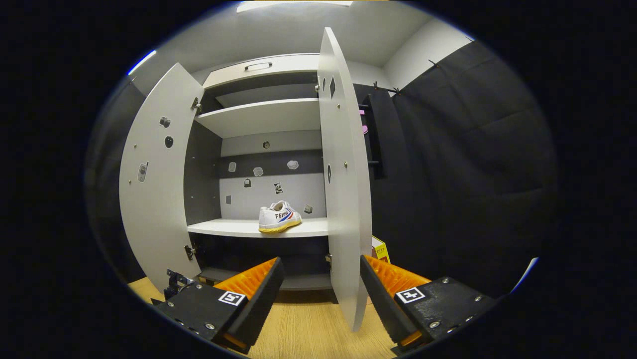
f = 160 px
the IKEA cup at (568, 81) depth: No IKEA cup in this image
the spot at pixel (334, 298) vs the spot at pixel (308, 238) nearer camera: The spot at pixel (334, 298)
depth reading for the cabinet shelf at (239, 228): 45 cm
